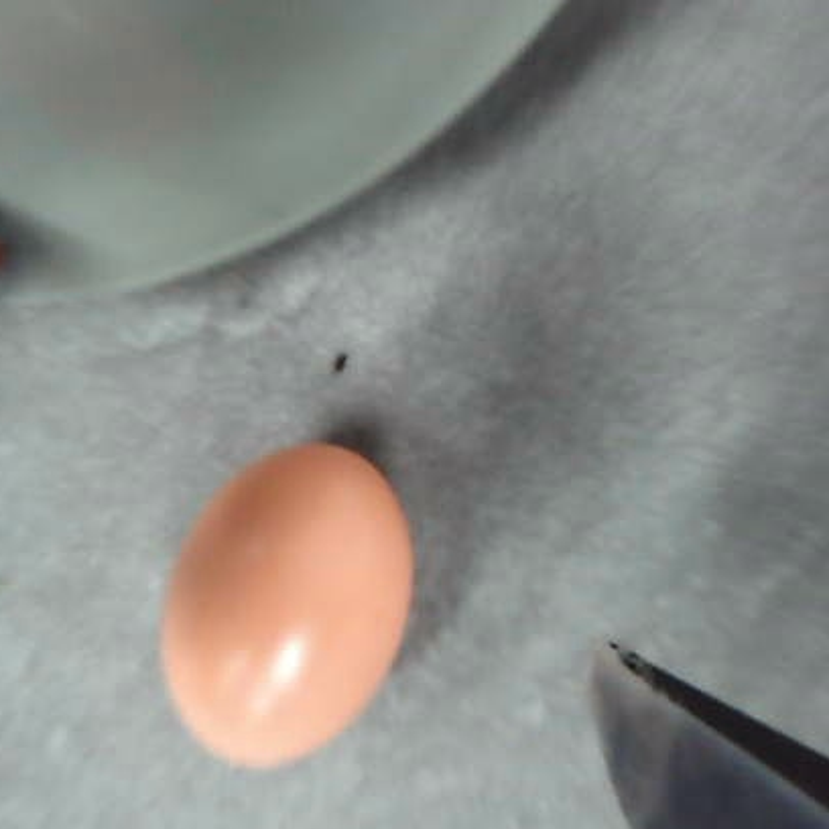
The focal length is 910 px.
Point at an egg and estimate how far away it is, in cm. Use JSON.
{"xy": [291, 602], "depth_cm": 14.9}
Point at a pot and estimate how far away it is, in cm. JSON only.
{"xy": [238, 124], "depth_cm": 10.9}
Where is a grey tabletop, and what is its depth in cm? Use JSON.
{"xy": [687, 368], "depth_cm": 17.1}
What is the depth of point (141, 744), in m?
0.191
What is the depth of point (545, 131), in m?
0.177
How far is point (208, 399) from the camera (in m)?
0.189
